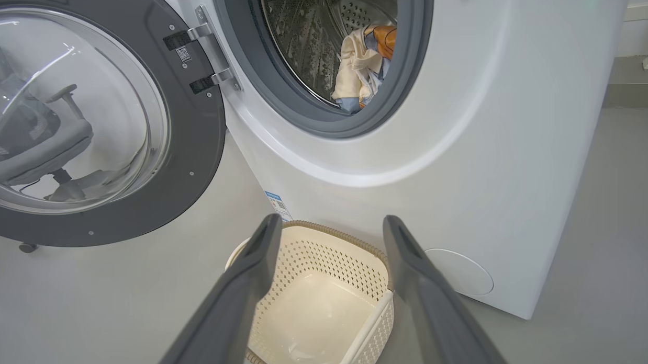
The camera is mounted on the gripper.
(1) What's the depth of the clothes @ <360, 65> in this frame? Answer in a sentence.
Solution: It's about 37.7 cm away.
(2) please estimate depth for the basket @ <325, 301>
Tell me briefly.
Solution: Depth: 50.5 cm.
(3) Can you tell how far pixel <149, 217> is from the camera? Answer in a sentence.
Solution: That's 47.6 cm.
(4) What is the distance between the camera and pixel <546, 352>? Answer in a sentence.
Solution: The camera is 32.4 cm from pixel <546, 352>.
